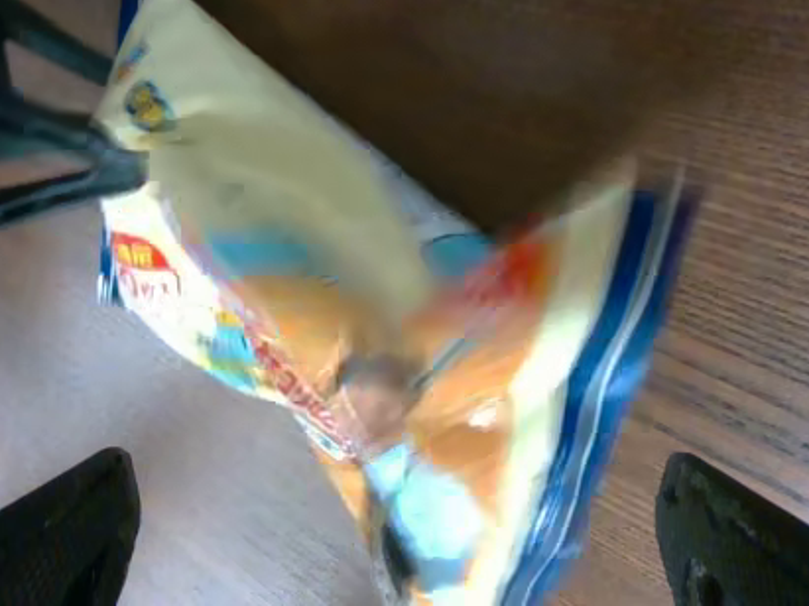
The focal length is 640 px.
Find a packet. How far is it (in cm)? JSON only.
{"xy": [447, 349], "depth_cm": 16.8}
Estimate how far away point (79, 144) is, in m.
0.19
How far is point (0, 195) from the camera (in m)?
0.20
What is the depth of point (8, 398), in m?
0.41
